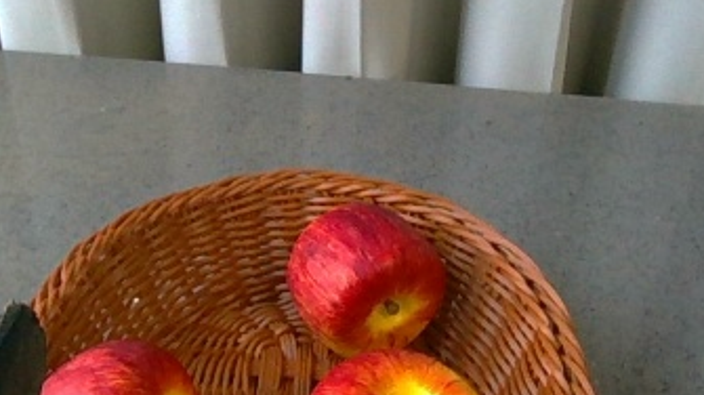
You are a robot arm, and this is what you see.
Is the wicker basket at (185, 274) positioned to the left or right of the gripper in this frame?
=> left
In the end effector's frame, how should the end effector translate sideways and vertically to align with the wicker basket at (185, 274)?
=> 0.066 metres to the left, 0.197 metres down
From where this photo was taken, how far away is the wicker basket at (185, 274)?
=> roughly 0.430 metres
